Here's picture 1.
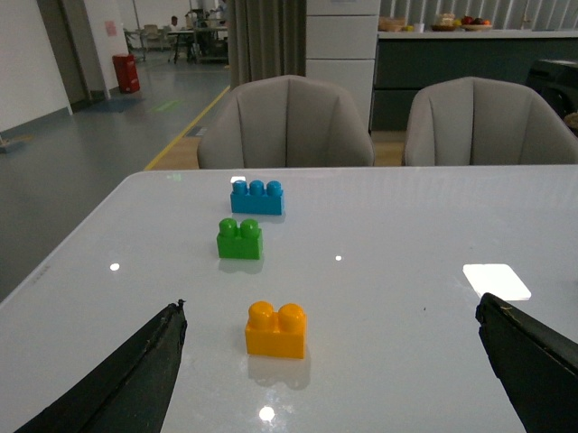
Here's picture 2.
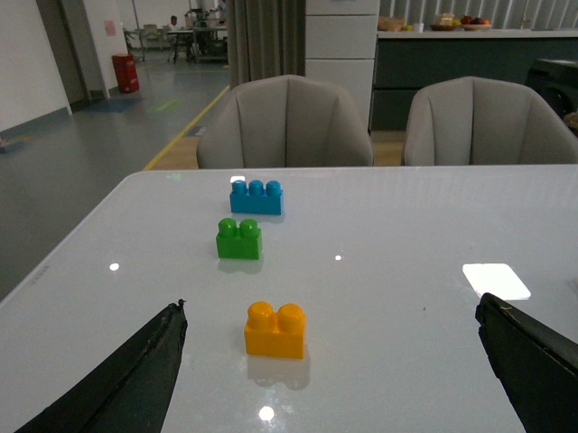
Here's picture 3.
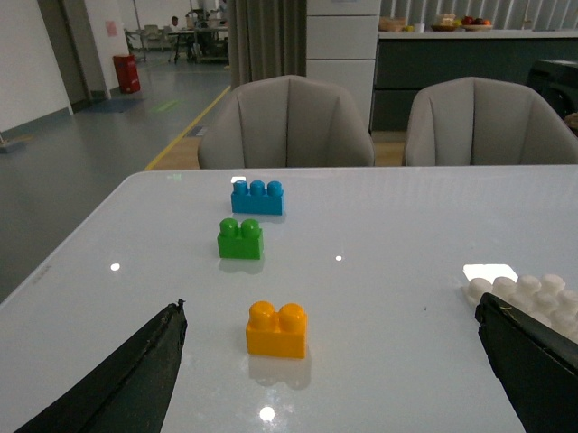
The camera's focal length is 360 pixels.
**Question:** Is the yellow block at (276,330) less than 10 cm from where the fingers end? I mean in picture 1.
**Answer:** Nope

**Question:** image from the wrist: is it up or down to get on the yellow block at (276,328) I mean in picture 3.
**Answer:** Down

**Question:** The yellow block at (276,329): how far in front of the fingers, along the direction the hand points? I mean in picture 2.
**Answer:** 19.2 cm

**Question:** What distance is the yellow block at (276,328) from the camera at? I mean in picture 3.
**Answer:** 37.9 cm

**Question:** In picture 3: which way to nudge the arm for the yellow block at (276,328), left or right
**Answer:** Left

